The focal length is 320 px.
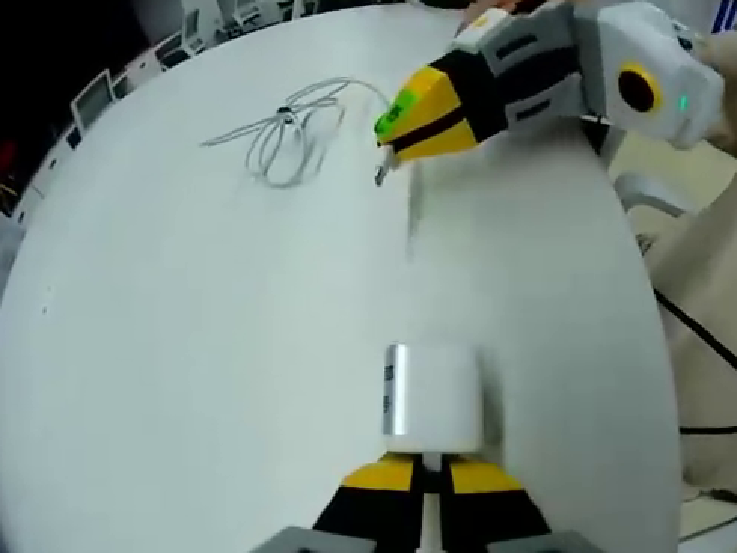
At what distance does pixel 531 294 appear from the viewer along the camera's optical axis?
0.146 metres

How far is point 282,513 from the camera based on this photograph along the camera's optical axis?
11.7 cm

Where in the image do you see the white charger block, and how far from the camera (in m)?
(431,392), 0.092 m

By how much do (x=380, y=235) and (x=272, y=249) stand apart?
68 millimetres

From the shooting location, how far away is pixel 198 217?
226mm

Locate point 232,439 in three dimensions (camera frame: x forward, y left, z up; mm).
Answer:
(139, 74, -81)

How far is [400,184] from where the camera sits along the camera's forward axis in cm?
19.8

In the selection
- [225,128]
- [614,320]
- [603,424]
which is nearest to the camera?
[603,424]

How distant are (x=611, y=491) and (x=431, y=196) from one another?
0.193 metres

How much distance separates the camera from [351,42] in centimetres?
36.5

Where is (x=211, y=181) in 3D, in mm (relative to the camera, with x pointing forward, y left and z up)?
(246, 139, 84)

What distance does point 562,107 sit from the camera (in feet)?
0.481

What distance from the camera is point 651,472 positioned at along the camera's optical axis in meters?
0.085

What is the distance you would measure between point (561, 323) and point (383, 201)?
0.408 feet

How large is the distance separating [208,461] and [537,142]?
0.300 metres

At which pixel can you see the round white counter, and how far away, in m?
(190,384), 0.158 m

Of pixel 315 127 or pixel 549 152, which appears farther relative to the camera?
pixel 315 127

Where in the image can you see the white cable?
(288, 136)

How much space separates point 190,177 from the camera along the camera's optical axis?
26.0 centimetres

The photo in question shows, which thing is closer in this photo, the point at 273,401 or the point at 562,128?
the point at 273,401
